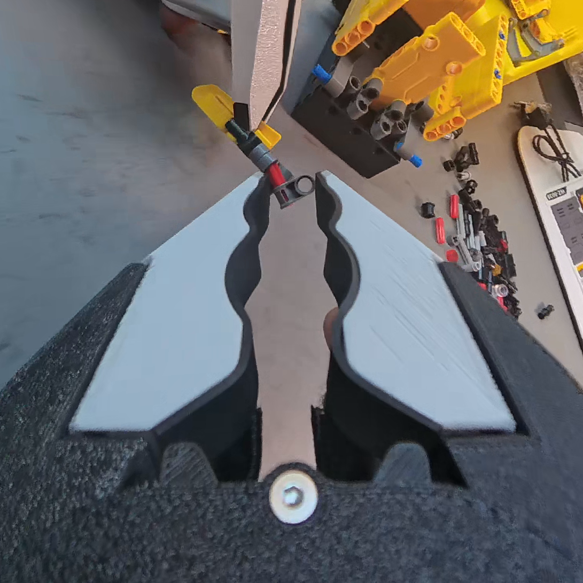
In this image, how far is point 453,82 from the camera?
21.7cm

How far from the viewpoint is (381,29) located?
0.22 meters

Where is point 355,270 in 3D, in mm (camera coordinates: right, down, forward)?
(14, -6, 94)

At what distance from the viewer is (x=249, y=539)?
0.176ft

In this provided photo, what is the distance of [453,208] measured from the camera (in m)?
0.27

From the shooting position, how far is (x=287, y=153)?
0.660 feet

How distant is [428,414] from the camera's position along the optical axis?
68 mm

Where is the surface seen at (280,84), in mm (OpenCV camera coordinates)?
(-4, -82, 156)

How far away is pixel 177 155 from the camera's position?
16.8 centimetres

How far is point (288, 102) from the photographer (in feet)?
0.67

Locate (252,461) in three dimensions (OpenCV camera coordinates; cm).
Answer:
(-1.4, 5.9, 17.2)

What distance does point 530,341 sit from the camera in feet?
0.26
